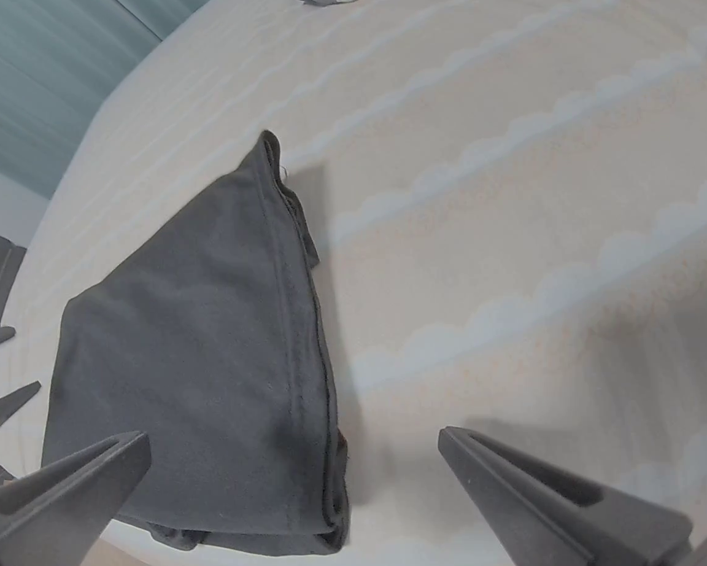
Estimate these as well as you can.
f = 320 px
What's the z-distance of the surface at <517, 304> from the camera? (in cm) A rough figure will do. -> 12 cm, roughly.
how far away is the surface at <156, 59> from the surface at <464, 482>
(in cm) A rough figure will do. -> ~119 cm
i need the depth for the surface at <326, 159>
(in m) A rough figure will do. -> Approximately 0.19 m.
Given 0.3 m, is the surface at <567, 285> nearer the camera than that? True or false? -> True.
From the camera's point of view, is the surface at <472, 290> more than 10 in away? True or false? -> False.
